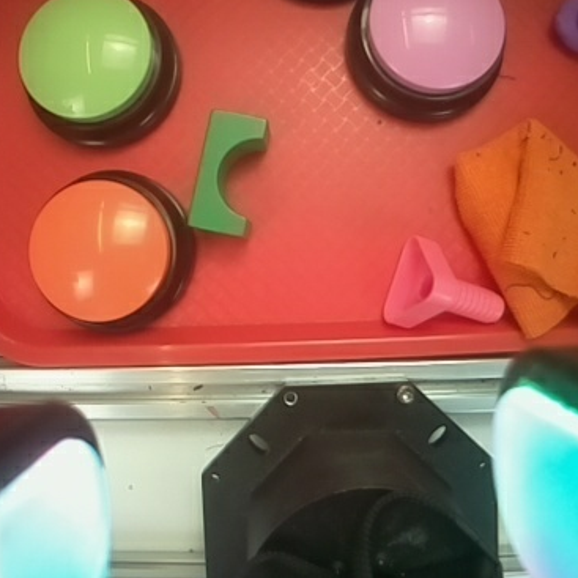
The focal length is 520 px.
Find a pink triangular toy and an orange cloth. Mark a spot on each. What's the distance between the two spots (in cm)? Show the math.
Pink triangular toy: pixel (440, 292), depth ~ 26.2 cm
Orange cloth: pixel (552, 227), depth ~ 26.9 cm
Difference across the image ~ 7.0 cm
Depth difference = 26.9 - 26.2 = 0.7 cm
Straight-line distance = sqrt(difference across the image**2 + depth difference**2) = sqrt(7.0**2 + 0.7**2) = 7.0 cm
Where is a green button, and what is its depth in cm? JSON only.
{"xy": [93, 62], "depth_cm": 26.3}
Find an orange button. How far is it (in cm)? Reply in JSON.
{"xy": [106, 251], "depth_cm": 24.9}
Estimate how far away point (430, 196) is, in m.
0.296
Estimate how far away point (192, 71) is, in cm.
29.9
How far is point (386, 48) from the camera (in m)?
0.266
